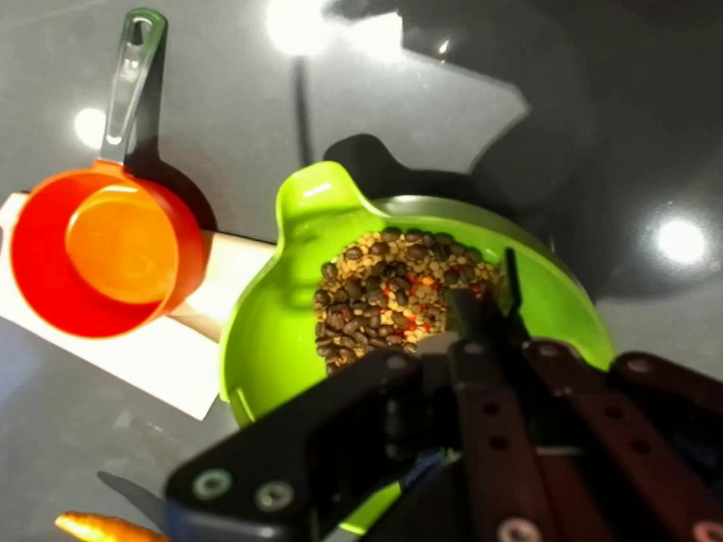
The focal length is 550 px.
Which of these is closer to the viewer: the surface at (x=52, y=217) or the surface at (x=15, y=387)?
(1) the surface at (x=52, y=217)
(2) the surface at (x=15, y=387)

(1) the surface at (x=52, y=217)

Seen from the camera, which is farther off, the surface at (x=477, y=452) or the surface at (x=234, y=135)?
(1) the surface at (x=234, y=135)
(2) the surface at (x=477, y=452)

(1) the surface at (x=234, y=135)

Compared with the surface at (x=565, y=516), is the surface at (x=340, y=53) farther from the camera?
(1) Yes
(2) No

(1) Yes

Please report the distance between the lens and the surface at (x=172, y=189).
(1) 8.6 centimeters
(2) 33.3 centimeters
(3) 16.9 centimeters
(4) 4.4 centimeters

(2) 33.3 centimeters

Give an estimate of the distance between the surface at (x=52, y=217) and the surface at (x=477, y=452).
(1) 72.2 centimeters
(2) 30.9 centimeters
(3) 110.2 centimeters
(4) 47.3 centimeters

(2) 30.9 centimeters

